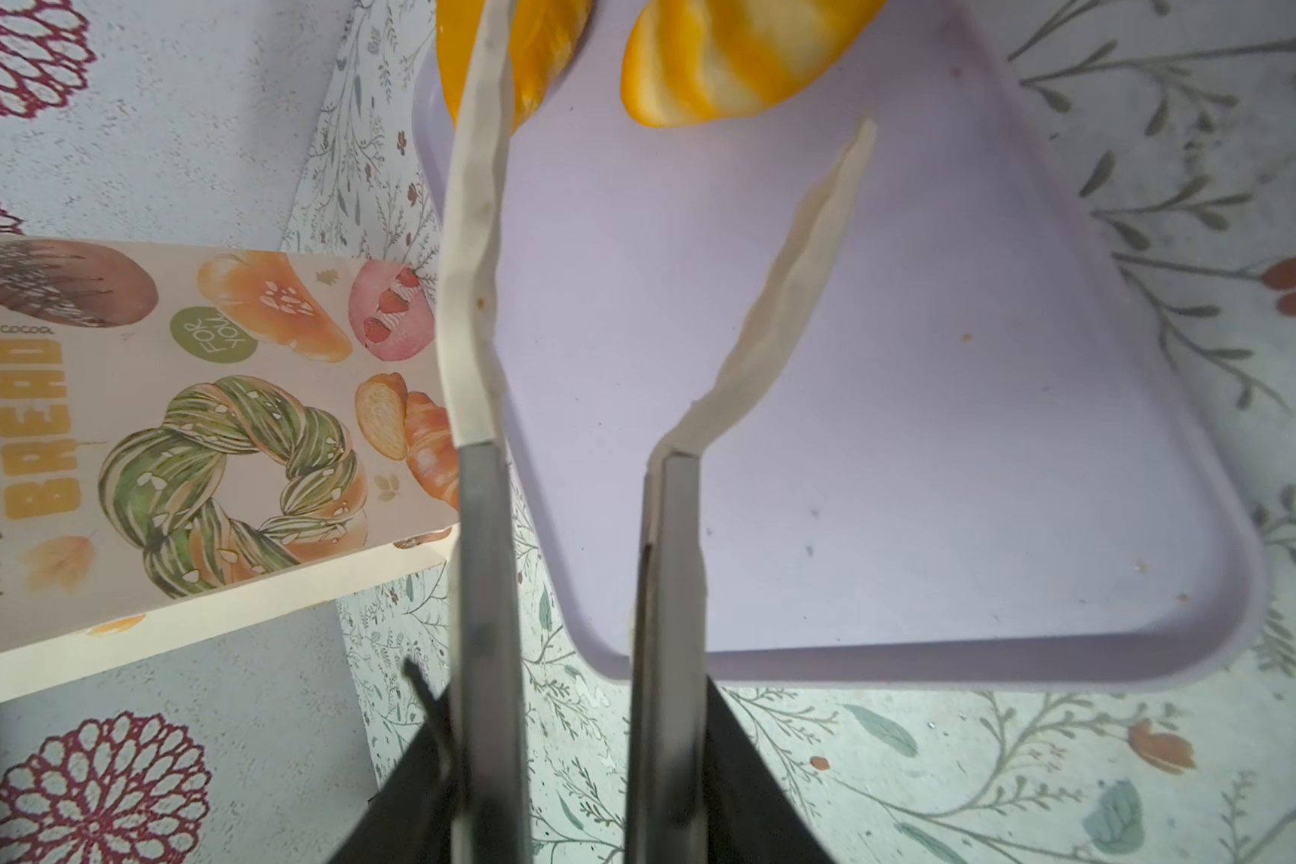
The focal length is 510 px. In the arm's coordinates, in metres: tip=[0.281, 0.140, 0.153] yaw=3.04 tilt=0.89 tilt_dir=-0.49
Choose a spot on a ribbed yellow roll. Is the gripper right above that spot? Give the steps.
Ribbed yellow roll: at (736, 38)
Going straight down, the gripper lands at: (860, 518)
Offset right in the image ≈ -0.032 m
Offset up in the image ≈ 0.145 m
Image right, in the arm's axes = (cos(yaw), sin(yaw)) = (cos(3.04), sin(3.04)) = (-0.995, 0.101)
Image up, in the arm's axes = (-sin(yaw), cos(yaw)) = (-0.101, -0.995)
Move = offset right × image right + offset up × image up = -0.032 × (-0.995, 0.101) + 0.145 × (-0.101, -0.995) = (0.017, -0.148) m
Goal = tip + move = (0.281, 0.140) + (0.017, -0.148) = (0.298, -0.008) m
Distance to move = √(0.017² + (-0.148)²) = 0.149 m
Lined up (within 0.02 m)? 0.149 ≥ 0.02, so no
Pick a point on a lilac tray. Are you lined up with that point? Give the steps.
Lilac tray: at (973, 510)
Going straight down, the gripper lands at: (860, 518)
Offset right in the image ≈ 0.032 m
Offset up in the image ≈ 0.010 m
Image right, in the arm's axes = (cos(yaw), sin(yaw)) = (cos(3.04), sin(3.04)) = (-0.995, 0.101)
Image up, in the arm's axes = (-sin(yaw), cos(yaw)) = (-0.101, -0.995)
Move = offset right × image right + offset up × image up = 0.032 × (-0.995, 0.101) + 0.010 × (-0.101, -0.995) = (-0.033, -0.007) m
Goal = tip + move = (0.281, 0.140) + (-0.033, -0.007) = (0.248, 0.133) m
Distance to move = √((-0.033)² + (-0.007)²) = 0.034 m
Lined up (within 0.02 m)? 0.034 ≥ 0.02, so no
